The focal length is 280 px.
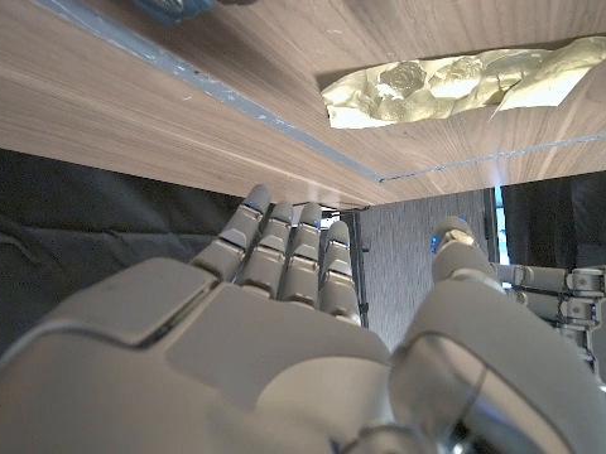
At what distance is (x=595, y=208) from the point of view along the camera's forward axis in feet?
3.026

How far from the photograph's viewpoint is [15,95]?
23.1 centimetres

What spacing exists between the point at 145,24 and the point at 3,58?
0.100 metres

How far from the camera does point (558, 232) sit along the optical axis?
3.392 ft

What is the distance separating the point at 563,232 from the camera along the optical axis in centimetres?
101.7

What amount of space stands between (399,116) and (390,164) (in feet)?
0.480

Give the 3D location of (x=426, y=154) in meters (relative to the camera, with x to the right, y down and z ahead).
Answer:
(0.164, -0.089, 0.360)

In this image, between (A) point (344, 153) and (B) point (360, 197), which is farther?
(B) point (360, 197)

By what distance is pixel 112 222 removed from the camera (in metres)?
0.425

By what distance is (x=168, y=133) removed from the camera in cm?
29.2

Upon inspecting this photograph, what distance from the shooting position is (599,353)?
17.9 centimetres

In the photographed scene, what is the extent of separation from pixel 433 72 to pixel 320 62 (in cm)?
8.2

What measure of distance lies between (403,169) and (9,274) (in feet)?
1.620

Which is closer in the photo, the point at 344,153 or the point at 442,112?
the point at 442,112

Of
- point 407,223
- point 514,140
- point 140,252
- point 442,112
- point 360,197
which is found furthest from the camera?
point 407,223

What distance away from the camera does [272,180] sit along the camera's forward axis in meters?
0.462

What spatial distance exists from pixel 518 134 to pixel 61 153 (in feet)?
1.680

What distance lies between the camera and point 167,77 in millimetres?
209

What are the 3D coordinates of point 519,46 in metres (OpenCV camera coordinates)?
(0.144, -0.111, 0.176)

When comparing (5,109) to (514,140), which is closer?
(5,109)

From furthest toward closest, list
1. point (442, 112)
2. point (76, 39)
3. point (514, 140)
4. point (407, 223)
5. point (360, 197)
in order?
point (407, 223) > point (360, 197) > point (514, 140) > point (442, 112) > point (76, 39)

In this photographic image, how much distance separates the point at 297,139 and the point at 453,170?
0.272 m

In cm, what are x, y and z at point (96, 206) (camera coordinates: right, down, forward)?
(-27.9, -2.5, 41.5)
